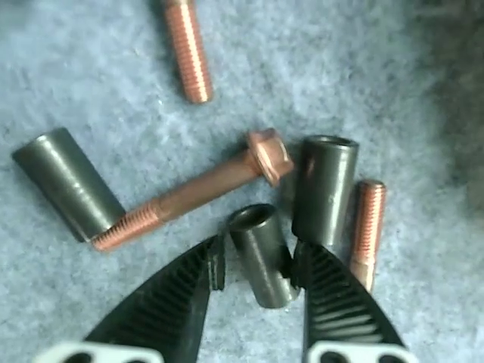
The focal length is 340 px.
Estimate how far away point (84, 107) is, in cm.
11.1
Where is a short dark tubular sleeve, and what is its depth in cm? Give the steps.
Pixel: (263, 253)
Edge pixels: (247, 206), (284, 306)
Span in the image = √((284 − 247)² + (306 − 206)²) = 107 px
Actual span ≈ 3.8 cm
Depth = focal length × actual span ÷ span in the image = 340 × 3.8 ÷ 107 = 12.1 cm
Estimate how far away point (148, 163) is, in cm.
11.8
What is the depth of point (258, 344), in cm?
14.5
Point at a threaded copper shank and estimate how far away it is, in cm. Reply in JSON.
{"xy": [365, 231], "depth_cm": 12.3}
